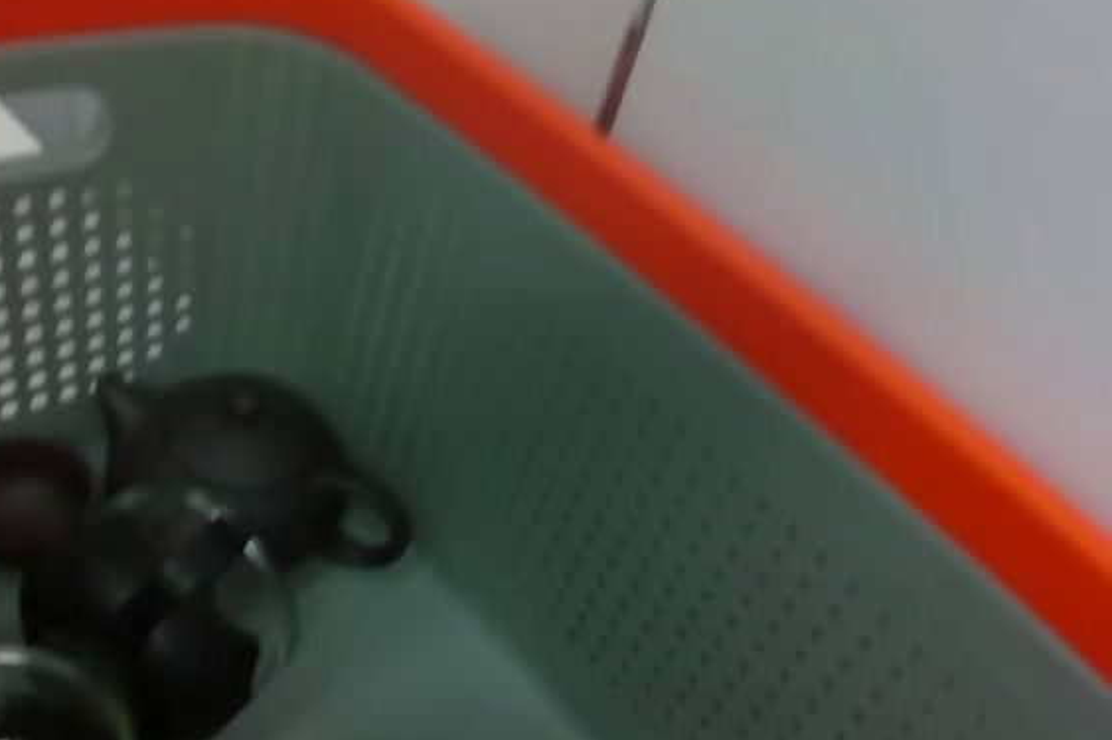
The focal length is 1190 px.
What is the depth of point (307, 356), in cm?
43.1
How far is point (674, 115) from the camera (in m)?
0.317
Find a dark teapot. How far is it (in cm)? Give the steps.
Location: (239, 439)
Edges: (97, 395), (409, 534)
Span in the image = √((409 − 97)² + (534 − 395)²) = 342 px
True span ≈ 11.5 cm
Depth = focal length × true span / span in the image = 1190 × 11.5 / 342 = 40.0 cm
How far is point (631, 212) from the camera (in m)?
0.306
